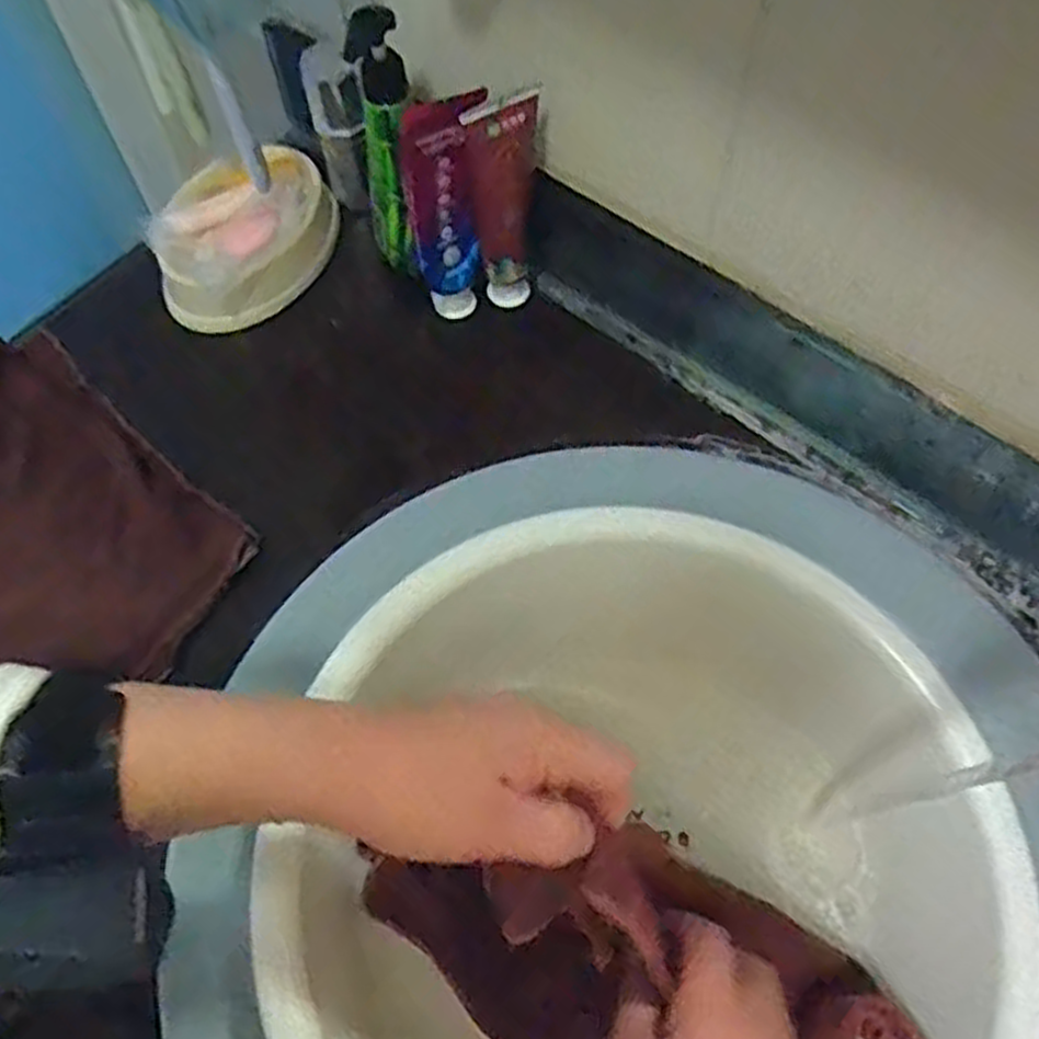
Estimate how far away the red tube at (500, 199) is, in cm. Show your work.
Opposite edges: (501, 96), (493, 305)
Physical size ≈ 13.3 cm
Size in pixels = sqrt((501 - 493)^2 + (305 - 96)^2) = 209 px
Focal length ≈ 870 px
Depth = focal length * physical size / size in pixels = 870 * 13.3 / 209 = 55.4 cm
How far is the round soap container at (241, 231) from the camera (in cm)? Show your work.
Opposite edges: (147, 236), (339, 236)
Physical size ≈ 13.8 cm
Size in pixels = 339 - 147 = 192 px
Depth = focal length * physical size / size in pixels = 870 * 13.8 / 192 = 62.5 cm
